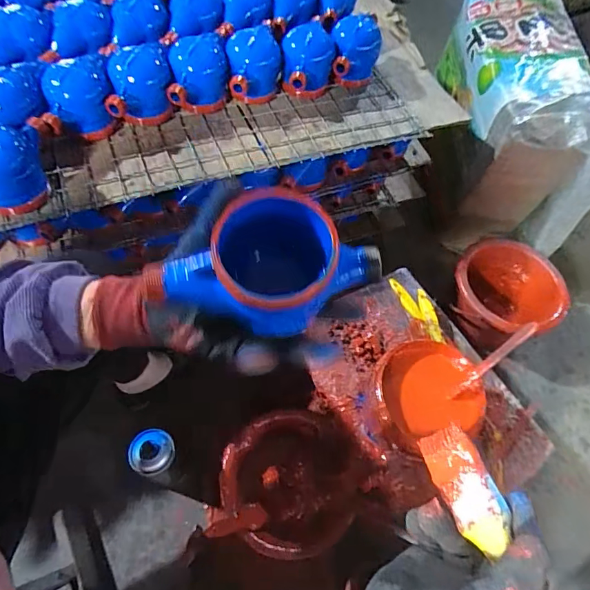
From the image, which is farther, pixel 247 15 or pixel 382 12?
pixel 382 12

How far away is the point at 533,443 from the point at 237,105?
695 millimetres

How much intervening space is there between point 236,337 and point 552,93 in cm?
75.2

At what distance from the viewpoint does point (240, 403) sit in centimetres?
80.2

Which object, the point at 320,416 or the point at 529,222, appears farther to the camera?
the point at 529,222

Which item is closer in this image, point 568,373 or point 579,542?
point 579,542

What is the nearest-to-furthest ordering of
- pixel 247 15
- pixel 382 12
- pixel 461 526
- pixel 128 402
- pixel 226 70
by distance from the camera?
1. pixel 461 526
2. pixel 226 70
3. pixel 247 15
4. pixel 128 402
5. pixel 382 12

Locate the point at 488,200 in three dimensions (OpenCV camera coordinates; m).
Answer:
(0.422, -0.207, 0.925)

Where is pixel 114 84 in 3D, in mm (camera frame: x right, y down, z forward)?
(-240, -280, 563)

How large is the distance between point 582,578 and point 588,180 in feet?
2.34

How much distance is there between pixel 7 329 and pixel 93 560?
50.4cm

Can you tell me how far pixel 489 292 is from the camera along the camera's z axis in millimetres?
983

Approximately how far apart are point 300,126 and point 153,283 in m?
0.46

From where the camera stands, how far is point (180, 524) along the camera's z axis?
0.70 metres

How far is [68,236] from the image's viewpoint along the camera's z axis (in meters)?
0.62

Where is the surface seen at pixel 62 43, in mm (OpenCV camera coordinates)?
(-331, -359, 603)

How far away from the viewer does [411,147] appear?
80.1 centimetres

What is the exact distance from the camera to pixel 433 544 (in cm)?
30.2

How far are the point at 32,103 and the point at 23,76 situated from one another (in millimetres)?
36

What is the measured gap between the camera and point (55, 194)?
1.777 ft

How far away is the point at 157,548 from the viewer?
683mm

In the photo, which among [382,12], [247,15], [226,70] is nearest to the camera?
[226,70]

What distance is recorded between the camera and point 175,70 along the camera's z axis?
60.3 centimetres
